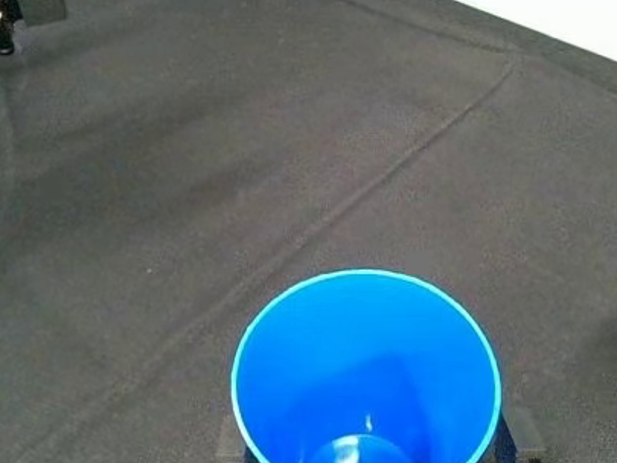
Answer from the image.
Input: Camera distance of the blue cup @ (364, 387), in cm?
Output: That's 19.6 cm.
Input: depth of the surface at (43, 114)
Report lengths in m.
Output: 0.365 m from the camera.
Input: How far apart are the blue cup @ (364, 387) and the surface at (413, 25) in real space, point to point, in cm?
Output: They're about 30.2 cm apart.
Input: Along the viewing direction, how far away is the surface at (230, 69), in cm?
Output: Depth: 39.1 cm.
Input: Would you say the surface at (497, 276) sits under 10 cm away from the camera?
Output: no
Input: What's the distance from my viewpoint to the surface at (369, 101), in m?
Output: 0.360 m or so.
